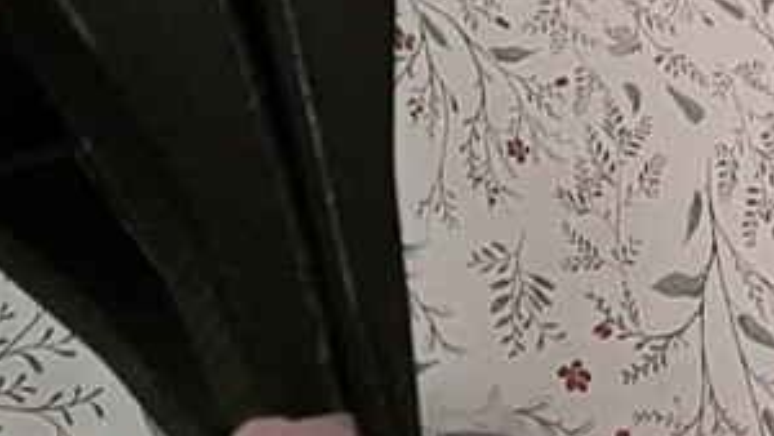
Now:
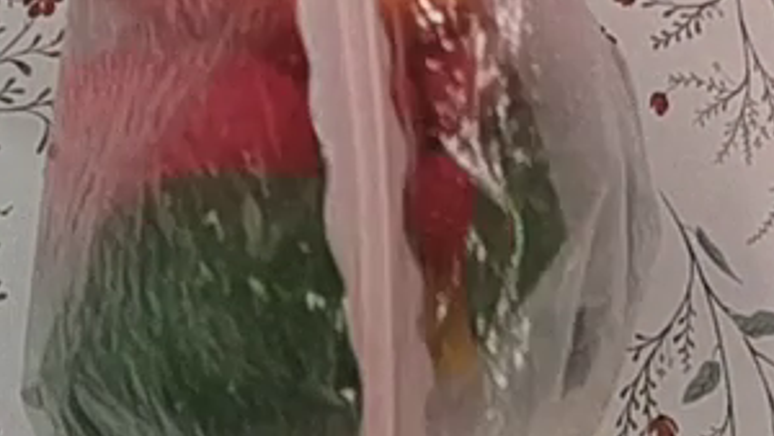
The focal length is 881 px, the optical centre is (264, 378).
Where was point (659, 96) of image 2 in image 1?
[623, 434]
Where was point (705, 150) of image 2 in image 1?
out of view
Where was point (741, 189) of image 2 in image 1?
out of view
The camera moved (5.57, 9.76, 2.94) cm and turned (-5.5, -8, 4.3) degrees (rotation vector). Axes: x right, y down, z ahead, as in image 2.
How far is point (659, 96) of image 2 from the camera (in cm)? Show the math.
Same point in image 1: (623, 434)
Lens distortion: too large to triangulate
Depth by eye ≈ 34.4 cm
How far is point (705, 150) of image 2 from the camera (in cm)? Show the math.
Same point in image 1: out of view, so can't triangulate
Depth by eye ≈ 33.8 cm
